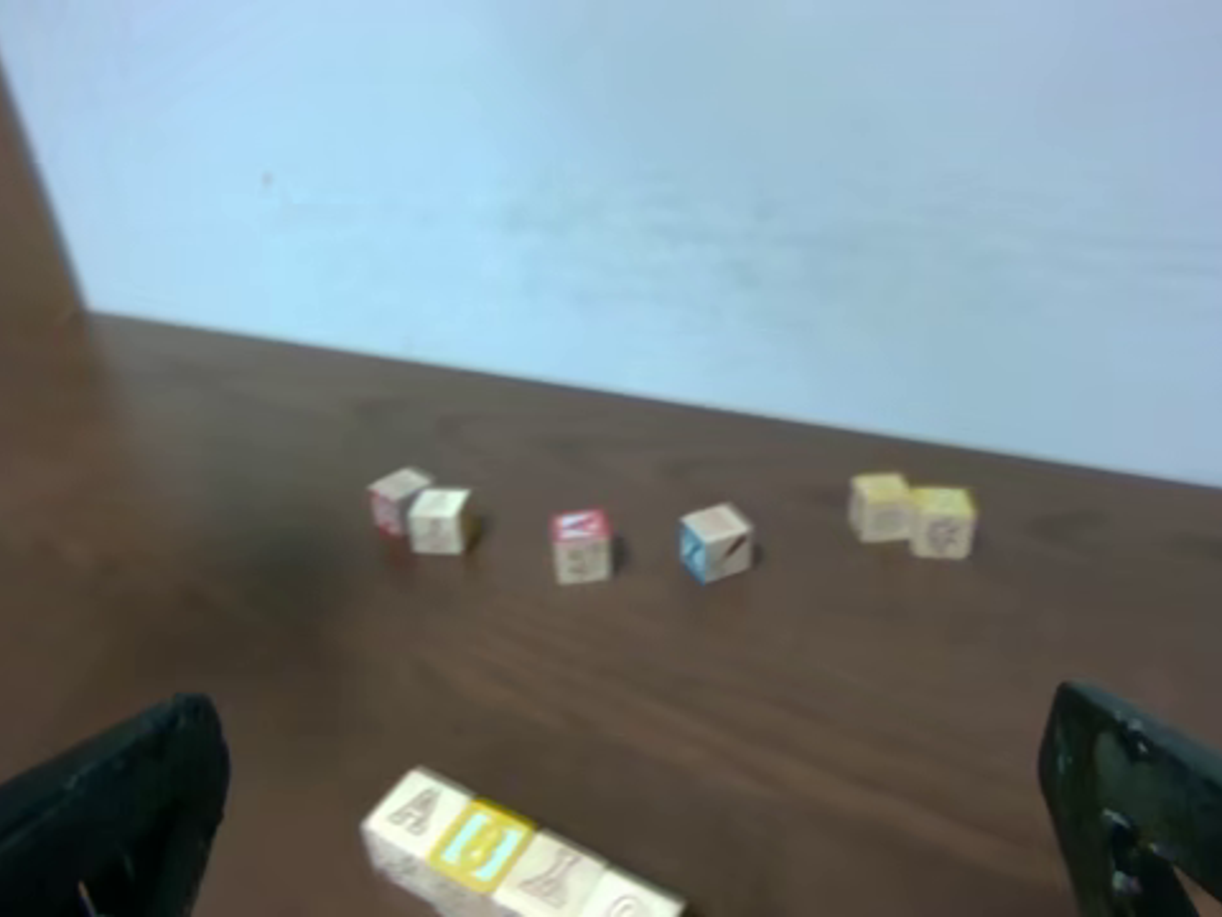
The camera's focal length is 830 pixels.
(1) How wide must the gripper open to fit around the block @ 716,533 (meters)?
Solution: 0.043 meters
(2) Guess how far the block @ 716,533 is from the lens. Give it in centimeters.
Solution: 46.3 centimeters
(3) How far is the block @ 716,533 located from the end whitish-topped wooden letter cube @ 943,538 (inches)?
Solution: 5.2 inches
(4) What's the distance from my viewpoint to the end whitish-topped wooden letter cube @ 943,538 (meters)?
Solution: 0.471 meters
